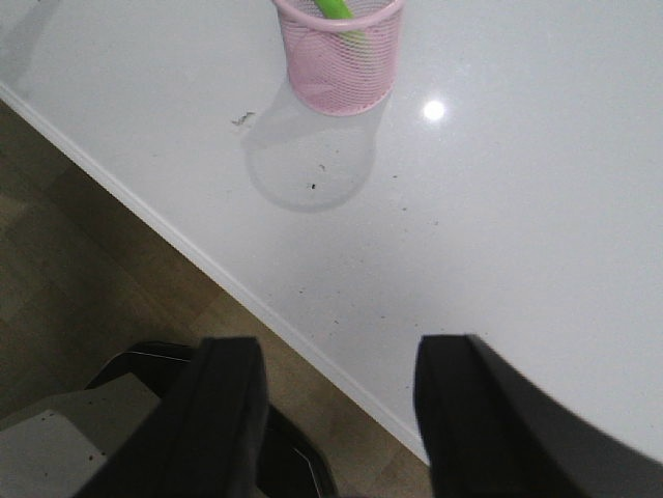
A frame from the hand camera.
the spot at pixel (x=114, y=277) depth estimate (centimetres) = 121.3
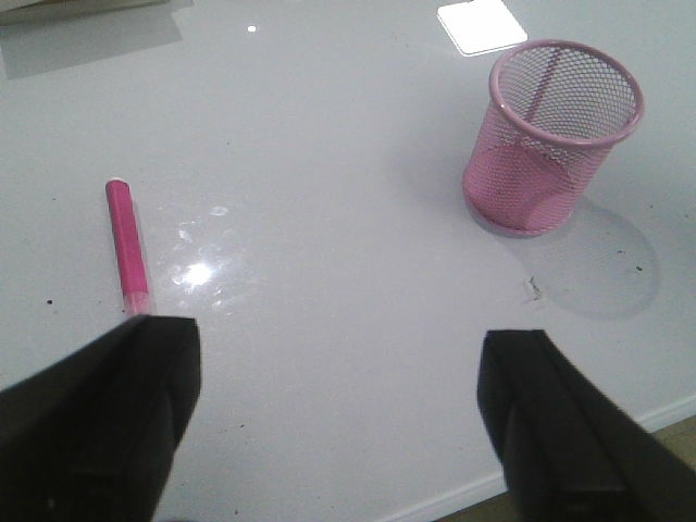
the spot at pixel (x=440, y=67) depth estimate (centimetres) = 47.2
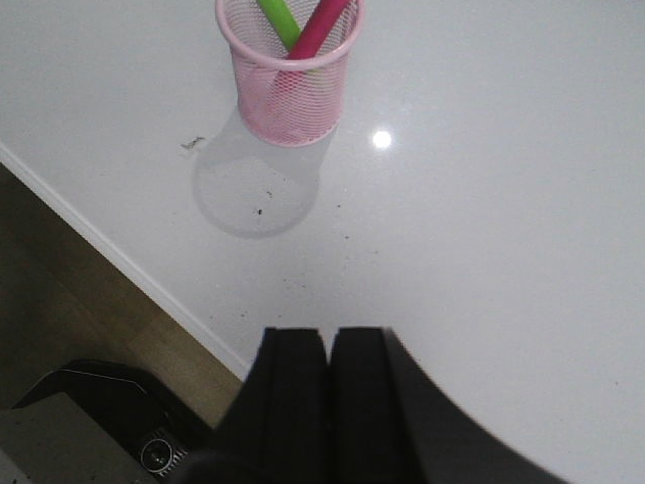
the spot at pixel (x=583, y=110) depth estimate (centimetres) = 41.4
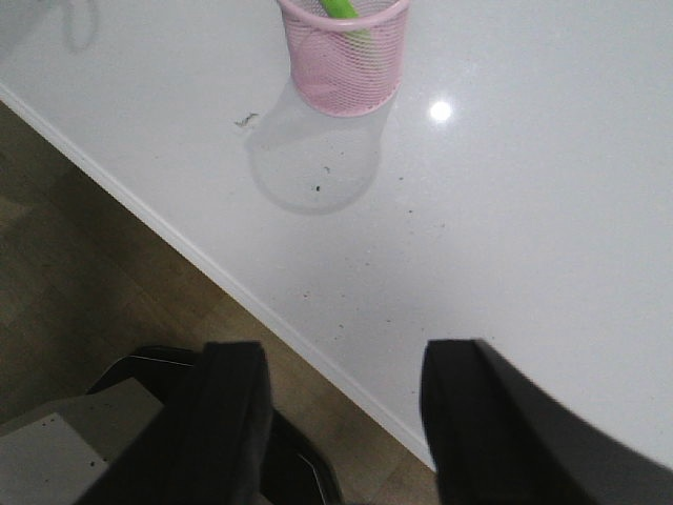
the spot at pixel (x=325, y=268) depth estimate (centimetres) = 34.2
